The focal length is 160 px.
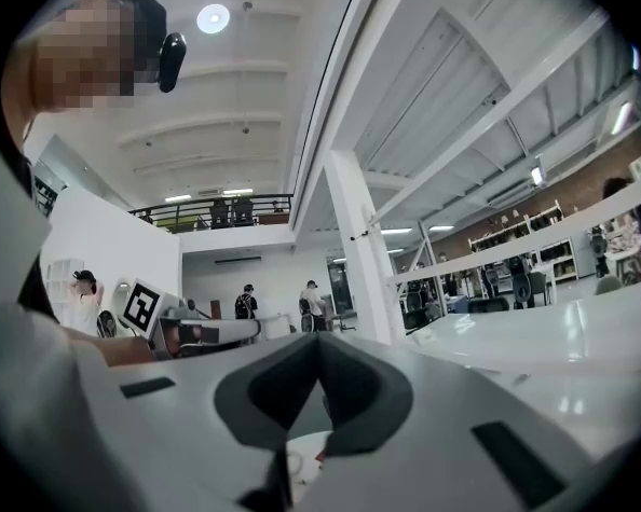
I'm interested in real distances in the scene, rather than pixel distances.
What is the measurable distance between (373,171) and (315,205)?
0.97 m

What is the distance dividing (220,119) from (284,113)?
1.85 meters

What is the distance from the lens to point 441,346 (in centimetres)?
67.5

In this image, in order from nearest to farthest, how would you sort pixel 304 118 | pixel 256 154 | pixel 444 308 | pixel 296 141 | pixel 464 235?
pixel 444 308
pixel 304 118
pixel 296 141
pixel 464 235
pixel 256 154

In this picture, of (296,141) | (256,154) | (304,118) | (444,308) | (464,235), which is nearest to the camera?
(444,308)

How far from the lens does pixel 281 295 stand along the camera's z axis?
430.4 centimetres

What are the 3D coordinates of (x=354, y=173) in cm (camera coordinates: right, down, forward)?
(29.9, -72.3, 130.6)

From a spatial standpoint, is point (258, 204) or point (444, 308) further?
point (258, 204)

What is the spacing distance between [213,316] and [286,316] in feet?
6.09

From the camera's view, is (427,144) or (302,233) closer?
(427,144)

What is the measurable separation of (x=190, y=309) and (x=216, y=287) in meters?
4.48

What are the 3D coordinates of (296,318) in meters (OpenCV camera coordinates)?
(-0.660, 1.725, 4.288)

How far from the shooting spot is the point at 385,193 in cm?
250.8

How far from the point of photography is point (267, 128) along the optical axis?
412.6cm

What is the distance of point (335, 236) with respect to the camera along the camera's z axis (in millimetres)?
4141

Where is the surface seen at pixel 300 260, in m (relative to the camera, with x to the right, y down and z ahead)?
(-0.582, 0.127, 4.715)

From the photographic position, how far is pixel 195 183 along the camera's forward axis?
17.434ft

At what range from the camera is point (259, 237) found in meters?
3.47

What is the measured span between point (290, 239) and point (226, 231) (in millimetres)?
1491

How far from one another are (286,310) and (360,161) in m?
3.90

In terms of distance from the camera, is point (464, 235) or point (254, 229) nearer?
point (254, 229)

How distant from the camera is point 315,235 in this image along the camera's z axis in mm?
3899

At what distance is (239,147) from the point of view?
14.694ft
